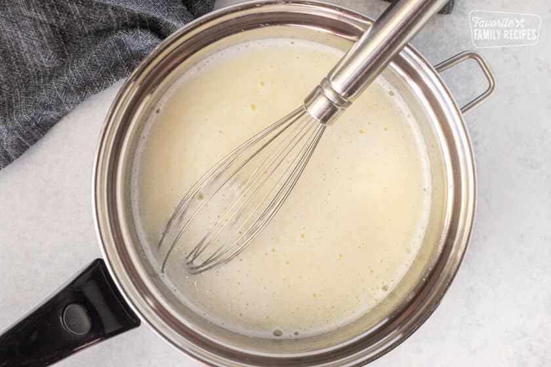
the whisk wire at <266, 196> distance from lens ... 44.9 centimeters.
point <50, 14> distance from lens ... 44.4 centimeters.
the pan side handle loop distance from lens ... 42.7 centimeters.
point <117, 48> distance from lens ... 44.9 centimeters.
point <326, 314> distance from lens ... 45.9 centimeters.
point <534, 2> distance from lens ... 47.7 centimeters.
